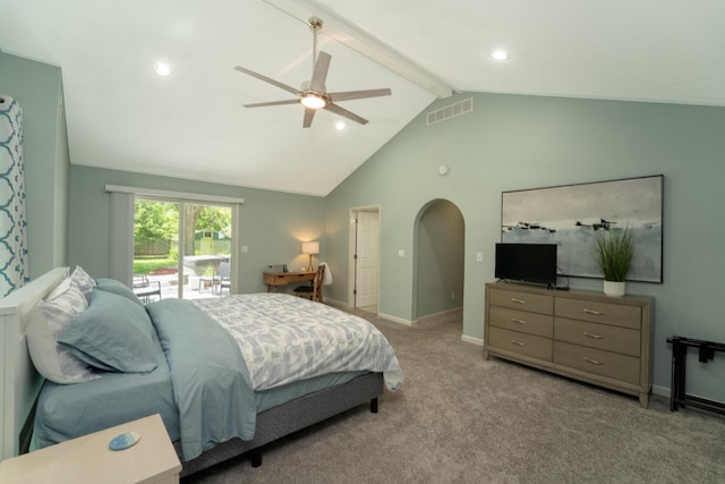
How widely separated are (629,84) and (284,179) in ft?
16.3

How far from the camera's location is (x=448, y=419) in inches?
94.0

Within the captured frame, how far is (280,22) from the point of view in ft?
9.63

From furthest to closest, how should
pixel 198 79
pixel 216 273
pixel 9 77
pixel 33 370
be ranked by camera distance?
pixel 216 273
pixel 198 79
pixel 9 77
pixel 33 370

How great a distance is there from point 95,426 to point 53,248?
2310 mm

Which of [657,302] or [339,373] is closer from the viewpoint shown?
[339,373]

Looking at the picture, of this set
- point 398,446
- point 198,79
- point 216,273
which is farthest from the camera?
point 216,273

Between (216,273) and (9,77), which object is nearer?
(9,77)

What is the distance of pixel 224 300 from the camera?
3.29 metres

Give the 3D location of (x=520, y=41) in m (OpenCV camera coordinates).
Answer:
(1.19, -1.51, 2.35)

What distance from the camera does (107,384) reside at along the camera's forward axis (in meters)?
1.50

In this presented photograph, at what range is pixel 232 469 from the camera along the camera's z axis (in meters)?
1.87

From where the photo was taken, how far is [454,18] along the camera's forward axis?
229cm

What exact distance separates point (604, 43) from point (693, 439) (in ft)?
9.19

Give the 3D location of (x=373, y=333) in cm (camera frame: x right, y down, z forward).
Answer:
(8, 72, 243)

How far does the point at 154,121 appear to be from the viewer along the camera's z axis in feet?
12.9

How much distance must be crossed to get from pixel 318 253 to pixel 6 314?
221 inches

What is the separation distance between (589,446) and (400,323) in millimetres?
3132

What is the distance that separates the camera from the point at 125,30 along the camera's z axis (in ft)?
9.04

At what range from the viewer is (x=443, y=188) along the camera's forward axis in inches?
179

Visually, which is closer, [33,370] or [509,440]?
[33,370]

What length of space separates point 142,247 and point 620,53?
6089mm

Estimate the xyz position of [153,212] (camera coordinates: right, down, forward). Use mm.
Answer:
(-3350, -472, 4988)
